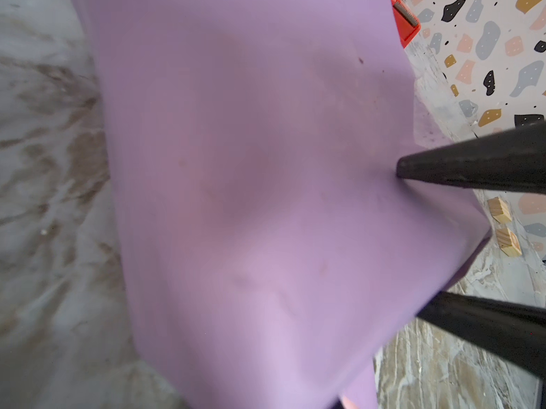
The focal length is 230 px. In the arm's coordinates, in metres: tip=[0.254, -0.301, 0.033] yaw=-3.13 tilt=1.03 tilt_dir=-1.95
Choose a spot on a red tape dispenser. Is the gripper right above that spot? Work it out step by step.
Red tape dispenser: at (408, 25)
Going straight down, the gripper lands at: (257, 345)
Offset right in the picture ≈ 0.100 m
Offset up in the picture ≈ 0.234 m
Picture right, in the arm's axes = (cos(yaw), sin(yaw)) = (cos(-3.13), sin(-3.13)) = (-1.000, -0.012)
Picture up, in the arm's axes = (-sin(yaw), cos(yaw)) = (0.012, -1.000)
Move = offset right · picture right + offset up · picture up = 0.100 · (-1.000, -0.012) + 0.234 · (0.012, -1.000) = (-0.097, -0.235) m
New position = tip + move = (0.254, -0.301) + (-0.097, -0.235) = (0.157, -0.536) m
Distance to move = √((-0.097)² + (-0.235)²) = 0.254 m
Lined up (within 0.02 m)? 0.254 ≥ 0.02, so no
